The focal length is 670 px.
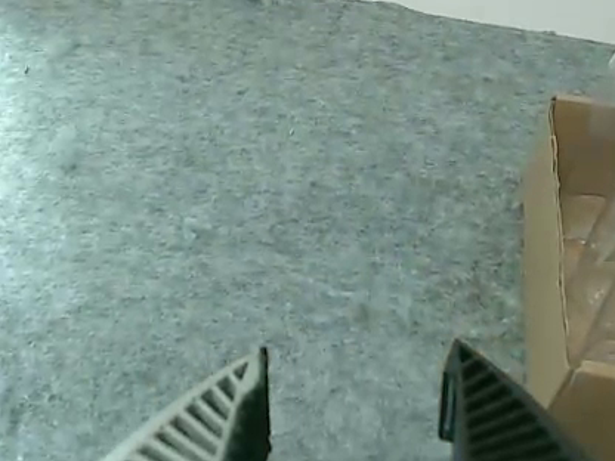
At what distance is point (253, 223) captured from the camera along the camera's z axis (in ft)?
0.84

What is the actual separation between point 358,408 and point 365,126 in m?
0.13

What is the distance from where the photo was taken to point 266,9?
0.35 m

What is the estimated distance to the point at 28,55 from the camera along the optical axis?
1.055 ft

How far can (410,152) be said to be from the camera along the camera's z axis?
0.29 m

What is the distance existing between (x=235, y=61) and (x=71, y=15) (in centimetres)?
8.9

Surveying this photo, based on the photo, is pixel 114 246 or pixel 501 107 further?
pixel 501 107

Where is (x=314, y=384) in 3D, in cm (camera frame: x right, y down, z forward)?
(0.2, 5.0, 21.5)

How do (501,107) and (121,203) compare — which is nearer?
(121,203)

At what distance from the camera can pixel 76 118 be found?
0.967 ft

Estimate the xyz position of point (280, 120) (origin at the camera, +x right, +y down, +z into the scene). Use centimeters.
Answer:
(-1.2, -4.8, 29.4)

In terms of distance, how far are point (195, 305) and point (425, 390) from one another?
0.09 m

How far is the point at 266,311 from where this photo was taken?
9.17 inches

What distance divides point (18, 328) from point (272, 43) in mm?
177

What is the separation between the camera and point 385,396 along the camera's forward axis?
0.21 m

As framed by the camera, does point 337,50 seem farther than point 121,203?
Yes

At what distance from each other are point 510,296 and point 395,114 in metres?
0.11

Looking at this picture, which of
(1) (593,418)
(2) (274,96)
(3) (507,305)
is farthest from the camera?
(2) (274,96)

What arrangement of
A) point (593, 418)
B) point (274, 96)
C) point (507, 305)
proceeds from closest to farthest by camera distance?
point (593, 418) < point (507, 305) < point (274, 96)

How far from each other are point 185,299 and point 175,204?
4.4 centimetres

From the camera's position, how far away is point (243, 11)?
1.132 ft

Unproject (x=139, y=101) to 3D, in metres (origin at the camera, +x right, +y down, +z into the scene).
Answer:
(-0.074, -0.057, 0.301)

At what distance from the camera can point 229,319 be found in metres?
0.23
